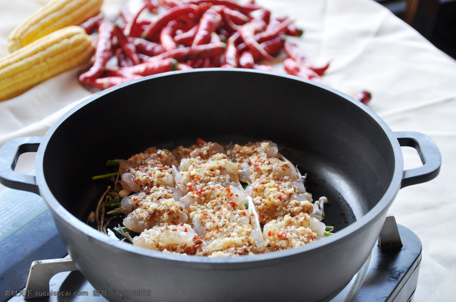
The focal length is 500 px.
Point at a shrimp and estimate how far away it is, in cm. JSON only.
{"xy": [156, 214], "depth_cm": 44.4}
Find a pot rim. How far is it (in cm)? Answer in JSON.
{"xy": [233, 259], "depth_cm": 31.7}
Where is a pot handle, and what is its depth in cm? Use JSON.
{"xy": [424, 155], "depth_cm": 39.9}
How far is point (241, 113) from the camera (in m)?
0.568
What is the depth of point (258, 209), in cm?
46.5
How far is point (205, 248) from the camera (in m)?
0.405
